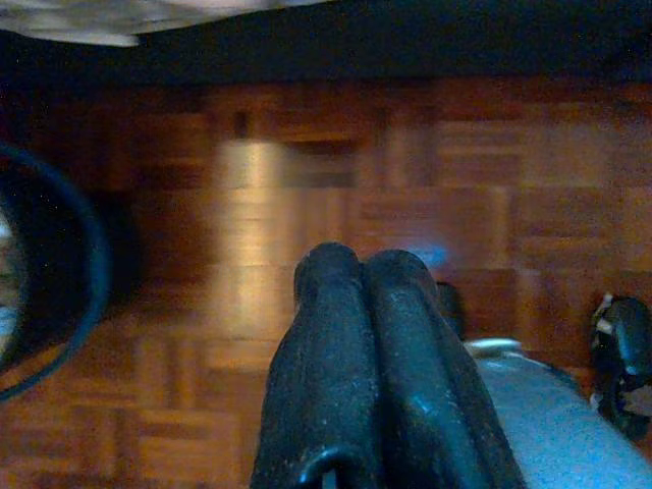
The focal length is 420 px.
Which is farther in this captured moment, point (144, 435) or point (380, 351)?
point (144, 435)

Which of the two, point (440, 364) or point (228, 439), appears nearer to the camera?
point (440, 364)

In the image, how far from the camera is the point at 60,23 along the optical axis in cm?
41.2

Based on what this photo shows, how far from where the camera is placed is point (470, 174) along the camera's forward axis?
634mm

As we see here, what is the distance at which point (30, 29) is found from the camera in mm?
426

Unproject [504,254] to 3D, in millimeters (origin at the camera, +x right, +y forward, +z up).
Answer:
(274, 635, -16)

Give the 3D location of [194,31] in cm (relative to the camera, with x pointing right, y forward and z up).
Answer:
(-14.7, 45.0, 23.4)

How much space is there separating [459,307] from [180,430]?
1.678ft

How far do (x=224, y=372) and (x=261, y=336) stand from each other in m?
0.089

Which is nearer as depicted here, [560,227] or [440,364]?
[440,364]

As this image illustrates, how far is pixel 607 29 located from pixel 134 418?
2.920ft

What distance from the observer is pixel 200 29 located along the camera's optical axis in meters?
0.447

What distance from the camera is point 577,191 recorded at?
0.623m

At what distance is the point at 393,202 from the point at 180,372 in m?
0.456

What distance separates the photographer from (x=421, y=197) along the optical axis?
641 millimetres

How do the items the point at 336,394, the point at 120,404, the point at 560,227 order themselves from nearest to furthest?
1. the point at 336,394
2. the point at 560,227
3. the point at 120,404

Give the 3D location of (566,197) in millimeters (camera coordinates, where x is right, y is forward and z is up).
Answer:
(366, 624, 72)

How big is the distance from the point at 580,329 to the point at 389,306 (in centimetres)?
68.0

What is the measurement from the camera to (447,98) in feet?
2.064

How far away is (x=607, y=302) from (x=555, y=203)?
0.547ft

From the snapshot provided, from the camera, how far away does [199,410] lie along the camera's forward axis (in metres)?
0.696

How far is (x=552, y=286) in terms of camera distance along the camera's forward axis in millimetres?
628

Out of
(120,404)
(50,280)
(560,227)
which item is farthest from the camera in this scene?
(120,404)
